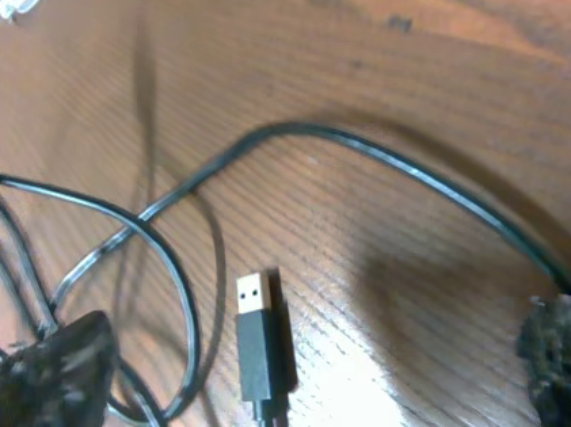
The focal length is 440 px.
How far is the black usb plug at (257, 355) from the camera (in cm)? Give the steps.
Actual span ≈ 1.4 cm
Opposite edges: (239, 357), (281, 353)
Span in pixels = √((281 - 239)² + (357 - 353)²) = 42 px
Depth = focal length × actual span / span in pixels = 440 × 1.4 / 42 = 14.7 cm
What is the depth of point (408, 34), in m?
0.140
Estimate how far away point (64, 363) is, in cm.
8.6
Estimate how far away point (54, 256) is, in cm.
24.3
